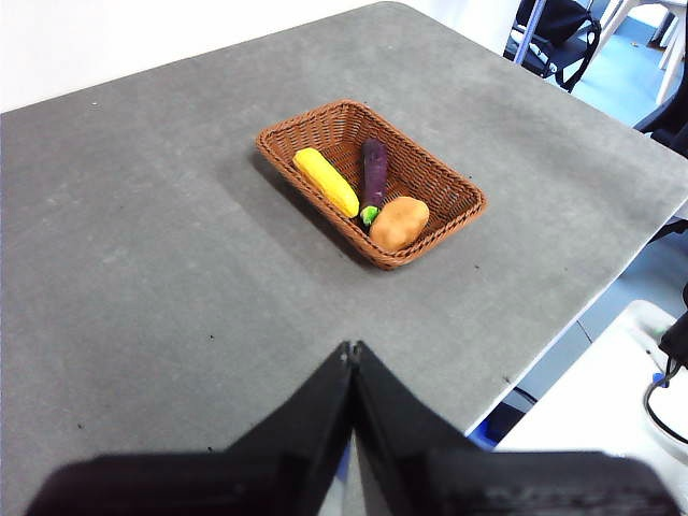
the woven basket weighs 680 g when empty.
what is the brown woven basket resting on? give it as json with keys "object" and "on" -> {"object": "brown woven basket", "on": "grey table"}
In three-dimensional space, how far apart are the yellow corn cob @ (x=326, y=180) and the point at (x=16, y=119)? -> 47.7 cm
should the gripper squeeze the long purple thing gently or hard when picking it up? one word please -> gently
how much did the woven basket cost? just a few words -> can't tell from the photo
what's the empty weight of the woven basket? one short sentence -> the woven basket weighs 680 g when empty.
